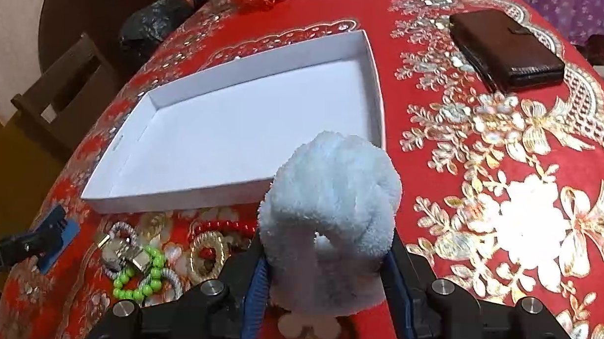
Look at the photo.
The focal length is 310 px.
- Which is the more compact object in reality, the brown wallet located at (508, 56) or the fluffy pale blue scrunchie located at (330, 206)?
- The fluffy pale blue scrunchie
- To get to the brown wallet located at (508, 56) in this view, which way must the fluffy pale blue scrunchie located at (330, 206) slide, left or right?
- Right
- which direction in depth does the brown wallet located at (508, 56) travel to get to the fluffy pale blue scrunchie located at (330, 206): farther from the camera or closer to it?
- Closer
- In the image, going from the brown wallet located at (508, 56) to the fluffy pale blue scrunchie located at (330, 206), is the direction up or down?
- Down
